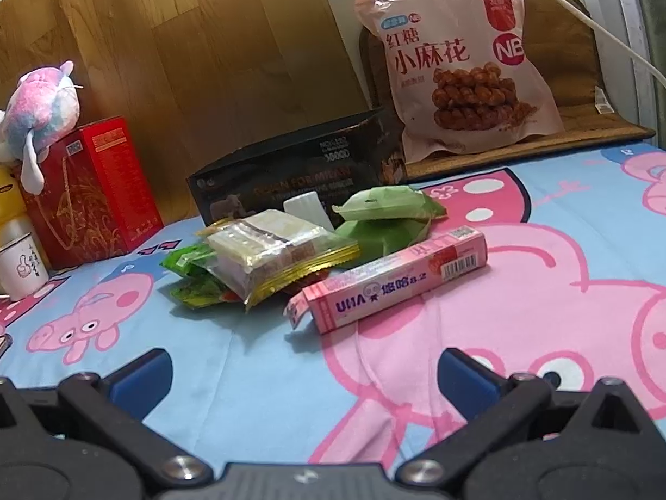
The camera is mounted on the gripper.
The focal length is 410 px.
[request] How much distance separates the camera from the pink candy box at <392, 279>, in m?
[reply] 0.228 m or so.
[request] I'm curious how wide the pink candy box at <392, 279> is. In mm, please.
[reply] That'd be about 28 mm.
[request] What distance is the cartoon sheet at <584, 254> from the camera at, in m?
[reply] I'd estimate 0.210 m.
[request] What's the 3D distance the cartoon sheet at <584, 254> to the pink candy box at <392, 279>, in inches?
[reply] ~5.0 in
